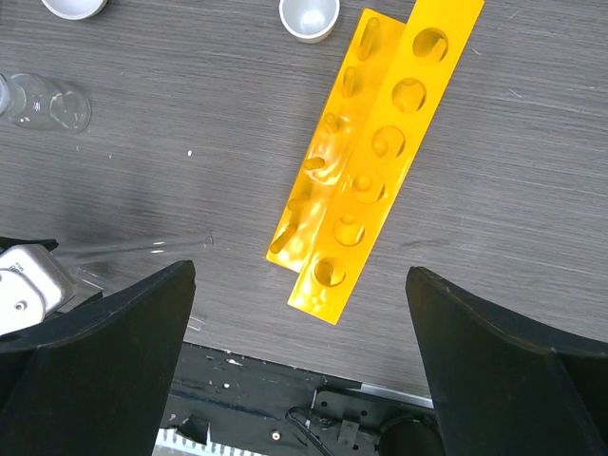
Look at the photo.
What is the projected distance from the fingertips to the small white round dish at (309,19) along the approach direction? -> 0.255 meters
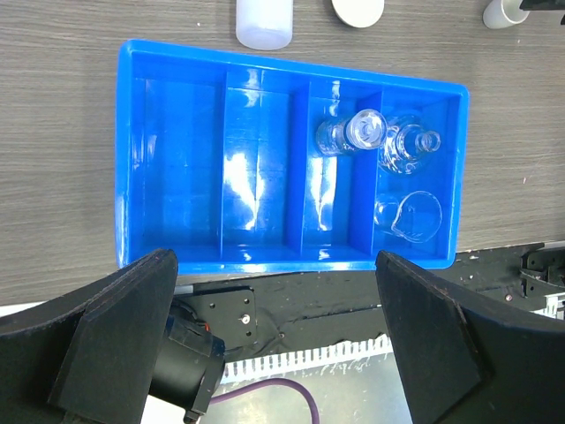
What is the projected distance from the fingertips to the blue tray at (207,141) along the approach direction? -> 0.226 meters
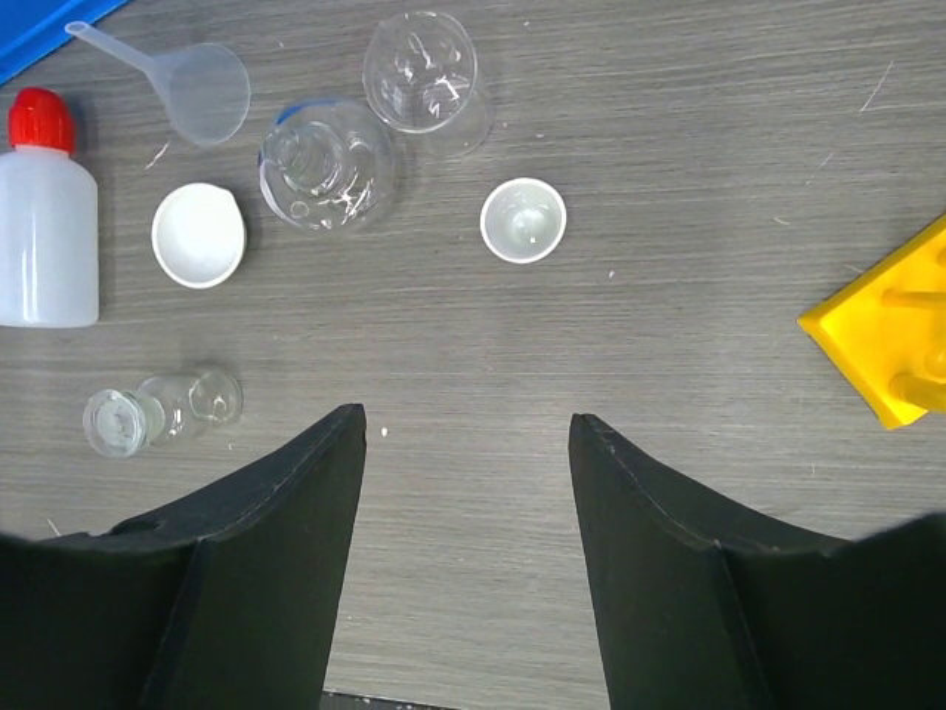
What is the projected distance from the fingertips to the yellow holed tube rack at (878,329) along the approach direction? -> 0.122 meters
